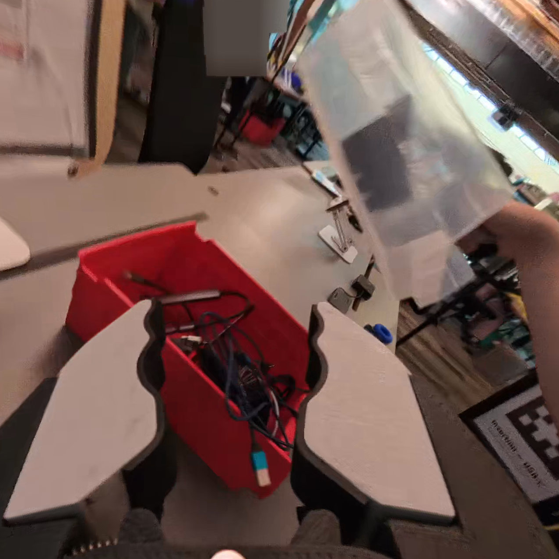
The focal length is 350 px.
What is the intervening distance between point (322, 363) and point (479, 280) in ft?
15.054

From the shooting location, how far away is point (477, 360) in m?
4.177

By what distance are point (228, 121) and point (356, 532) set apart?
171.92 inches

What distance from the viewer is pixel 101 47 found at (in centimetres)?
34.7

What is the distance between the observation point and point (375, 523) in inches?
2.29

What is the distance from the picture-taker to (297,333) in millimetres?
496

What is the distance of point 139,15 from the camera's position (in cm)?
240.6

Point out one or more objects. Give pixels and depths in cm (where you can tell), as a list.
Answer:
- black-and-white marker card [531, 444]: 79.6 cm
- red bin [132, 297]
- clear bin [402, 142]
- teal-tipped plug [258, 465]: 27.7 cm
- grey hub [190, 297]: 47.7 cm

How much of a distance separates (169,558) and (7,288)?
1.353 ft

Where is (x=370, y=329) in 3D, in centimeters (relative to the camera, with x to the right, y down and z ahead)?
(24.8, 15.4, 101.9)

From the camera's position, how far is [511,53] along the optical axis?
17.820 feet

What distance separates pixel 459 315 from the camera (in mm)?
5038

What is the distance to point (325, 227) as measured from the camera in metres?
1.486

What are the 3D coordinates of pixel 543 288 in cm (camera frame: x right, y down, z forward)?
(31.5, 2.0, 47.3)
